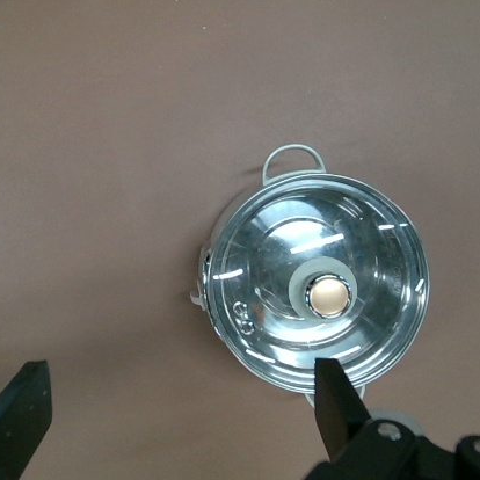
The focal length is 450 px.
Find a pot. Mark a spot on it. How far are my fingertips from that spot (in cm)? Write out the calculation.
Where the fingertips would meet: at (183, 366), depth ≈ 16.4 cm
Pot: at (314, 270), depth ≈ 45.1 cm
Ahead = object depth − fingertip depth = 45.1 − 16.4 = 28.7 cm
Right of the fingertips ≈ 11.3 cm
Down from the fingertips ≈ 0.8 cm
Distance = √(ahead² + right² + down²) = √(28.7² + 11.3² + 0.8²) = 30.9 cm
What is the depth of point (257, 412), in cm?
62.5
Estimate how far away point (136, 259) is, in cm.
62.3
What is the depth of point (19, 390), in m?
0.127
